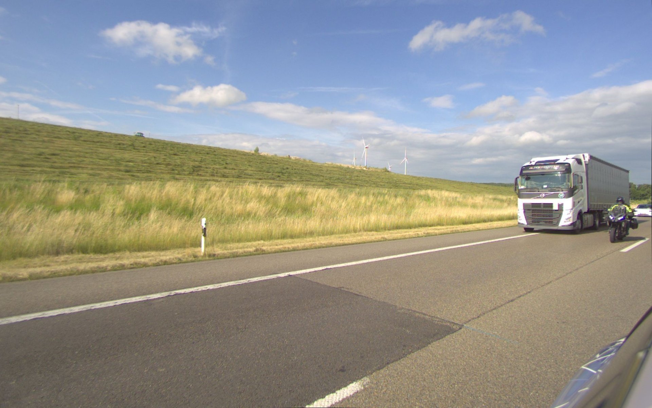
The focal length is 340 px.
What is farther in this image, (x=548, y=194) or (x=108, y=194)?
(x=108, y=194)

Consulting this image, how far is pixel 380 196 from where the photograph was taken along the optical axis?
3634 cm

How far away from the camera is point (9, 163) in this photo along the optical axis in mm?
25924

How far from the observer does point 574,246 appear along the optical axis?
36.6ft

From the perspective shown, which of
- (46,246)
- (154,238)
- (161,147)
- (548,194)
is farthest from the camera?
(161,147)

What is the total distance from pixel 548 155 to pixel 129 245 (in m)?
19.7

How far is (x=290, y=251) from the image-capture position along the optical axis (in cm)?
1033

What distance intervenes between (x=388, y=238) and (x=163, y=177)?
2500cm

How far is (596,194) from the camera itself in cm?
1784

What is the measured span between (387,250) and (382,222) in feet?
27.4

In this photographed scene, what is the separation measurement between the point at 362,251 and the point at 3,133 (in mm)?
51444

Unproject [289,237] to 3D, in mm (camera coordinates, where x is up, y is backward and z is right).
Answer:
(-1505, -14281, -1383)

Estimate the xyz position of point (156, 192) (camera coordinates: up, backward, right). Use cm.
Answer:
(40, -1999, -981)

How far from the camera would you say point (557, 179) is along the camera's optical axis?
17817 mm

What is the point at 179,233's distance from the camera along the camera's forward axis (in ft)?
38.6

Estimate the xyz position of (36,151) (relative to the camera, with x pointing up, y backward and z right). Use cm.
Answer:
(456, -3263, -2760)

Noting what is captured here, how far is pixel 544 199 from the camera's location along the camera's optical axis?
16446 millimetres

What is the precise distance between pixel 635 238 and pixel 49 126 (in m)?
75.7

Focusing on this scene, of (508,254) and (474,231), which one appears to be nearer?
(508,254)

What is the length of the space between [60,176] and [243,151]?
5506 centimetres

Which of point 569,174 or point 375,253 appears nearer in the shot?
point 375,253

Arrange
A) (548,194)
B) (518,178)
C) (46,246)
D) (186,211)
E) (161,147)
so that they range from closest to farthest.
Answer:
(46,246) → (548,194) → (518,178) → (186,211) → (161,147)

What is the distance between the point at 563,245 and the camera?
37.4ft
